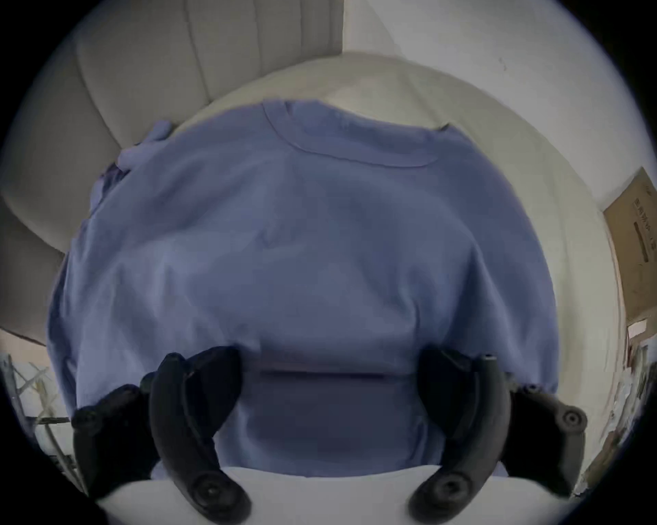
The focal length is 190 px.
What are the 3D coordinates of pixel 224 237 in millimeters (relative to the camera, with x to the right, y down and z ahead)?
(-62, -15, 104)

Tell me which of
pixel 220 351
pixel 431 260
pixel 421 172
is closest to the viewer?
pixel 220 351

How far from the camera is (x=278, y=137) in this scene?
0.425 ft

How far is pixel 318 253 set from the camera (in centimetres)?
10.3

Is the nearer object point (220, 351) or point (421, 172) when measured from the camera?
point (220, 351)

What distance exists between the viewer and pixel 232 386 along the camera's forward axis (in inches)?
3.06

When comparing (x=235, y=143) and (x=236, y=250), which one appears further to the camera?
(x=235, y=143)

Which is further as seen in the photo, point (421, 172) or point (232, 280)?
point (421, 172)

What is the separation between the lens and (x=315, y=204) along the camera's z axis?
11.1 cm

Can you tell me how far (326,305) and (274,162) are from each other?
0.323 feet

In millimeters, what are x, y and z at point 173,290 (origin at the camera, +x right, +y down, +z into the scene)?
(-97, 17, 96)

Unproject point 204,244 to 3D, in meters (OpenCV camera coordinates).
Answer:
(-0.075, -0.011, 0.103)

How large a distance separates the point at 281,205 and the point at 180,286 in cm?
8.0

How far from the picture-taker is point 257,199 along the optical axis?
0.110 meters

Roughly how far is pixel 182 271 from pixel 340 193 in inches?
4.28

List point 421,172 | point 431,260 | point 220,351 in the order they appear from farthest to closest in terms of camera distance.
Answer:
point 421,172 → point 431,260 → point 220,351

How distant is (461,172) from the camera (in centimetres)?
12.5

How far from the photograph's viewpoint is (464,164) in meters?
0.128

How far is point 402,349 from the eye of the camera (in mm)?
91

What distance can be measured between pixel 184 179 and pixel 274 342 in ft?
0.450

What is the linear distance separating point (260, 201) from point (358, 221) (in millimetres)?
60

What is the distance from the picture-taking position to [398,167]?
0.405 ft

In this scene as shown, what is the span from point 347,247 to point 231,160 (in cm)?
10.8
